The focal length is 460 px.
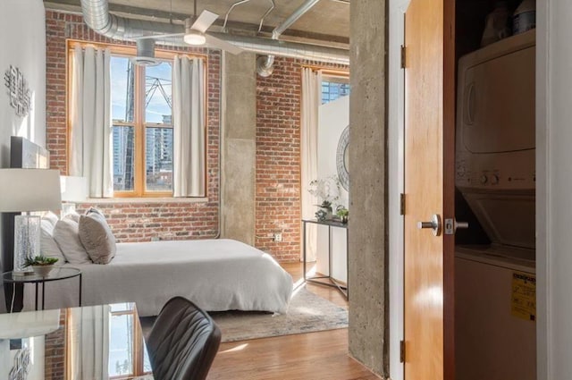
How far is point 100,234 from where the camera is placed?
3891mm

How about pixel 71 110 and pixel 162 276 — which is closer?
pixel 162 276

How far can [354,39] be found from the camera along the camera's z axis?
3.28 meters

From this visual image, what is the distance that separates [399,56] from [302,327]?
2.47m

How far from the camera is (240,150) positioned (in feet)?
22.3

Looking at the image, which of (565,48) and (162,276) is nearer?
(565,48)

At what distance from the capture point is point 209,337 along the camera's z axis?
47.1 inches

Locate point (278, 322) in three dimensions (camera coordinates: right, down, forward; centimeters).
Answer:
(-7, 121, 419)

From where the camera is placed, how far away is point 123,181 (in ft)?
21.0

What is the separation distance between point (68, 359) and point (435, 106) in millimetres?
1688

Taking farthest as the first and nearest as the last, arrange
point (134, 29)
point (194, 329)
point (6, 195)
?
1. point (134, 29)
2. point (6, 195)
3. point (194, 329)

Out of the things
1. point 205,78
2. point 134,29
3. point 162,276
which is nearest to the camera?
point 162,276

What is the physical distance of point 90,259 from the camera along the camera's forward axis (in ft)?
12.8

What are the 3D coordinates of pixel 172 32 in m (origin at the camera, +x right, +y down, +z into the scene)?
(-1.36, -1.88, 5.45)

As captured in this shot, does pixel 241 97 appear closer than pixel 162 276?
No

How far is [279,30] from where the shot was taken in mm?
6367

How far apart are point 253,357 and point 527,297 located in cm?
205

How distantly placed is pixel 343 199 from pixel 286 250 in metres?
1.75

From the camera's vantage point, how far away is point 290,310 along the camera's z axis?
15.0ft

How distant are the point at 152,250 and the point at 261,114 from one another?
325cm

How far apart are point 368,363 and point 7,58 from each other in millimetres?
3474

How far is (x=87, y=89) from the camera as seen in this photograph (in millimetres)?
6141

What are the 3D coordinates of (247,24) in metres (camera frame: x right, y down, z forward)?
(-0.57, -2.43, 6.70)
